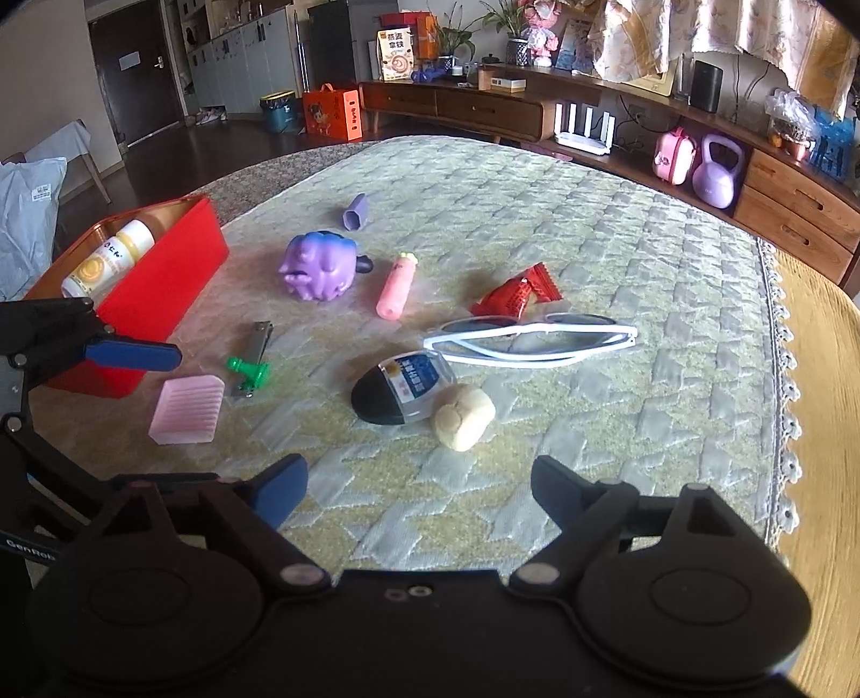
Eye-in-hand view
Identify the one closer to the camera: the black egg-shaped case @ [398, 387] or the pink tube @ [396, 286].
black egg-shaped case
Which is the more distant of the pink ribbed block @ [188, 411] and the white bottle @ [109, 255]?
white bottle
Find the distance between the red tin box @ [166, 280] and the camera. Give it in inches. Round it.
10
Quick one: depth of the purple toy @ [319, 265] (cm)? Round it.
24
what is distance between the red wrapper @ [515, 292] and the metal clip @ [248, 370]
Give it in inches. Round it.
7
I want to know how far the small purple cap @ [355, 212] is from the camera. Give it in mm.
332
